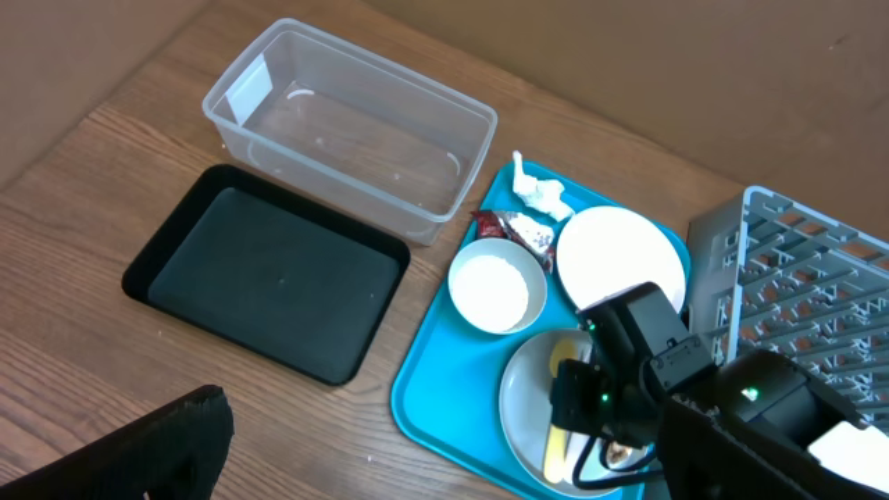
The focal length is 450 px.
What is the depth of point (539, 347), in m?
0.550
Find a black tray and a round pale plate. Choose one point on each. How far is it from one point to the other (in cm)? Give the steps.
Black tray: pixel (260, 265), depth: about 53.9 cm
Round pale plate: pixel (616, 252), depth: about 63.1 cm
Gap across the image: about 46.0 cm
Depth gap = 63.1 - 53.9 = 9.2 cm
Straight-line distance = sqrt(gap across the image^2 + depth gap^2) = sqrt(46.0^2 + 9.2^2) = 46.9 cm
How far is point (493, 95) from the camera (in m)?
0.723
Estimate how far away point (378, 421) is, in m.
0.495
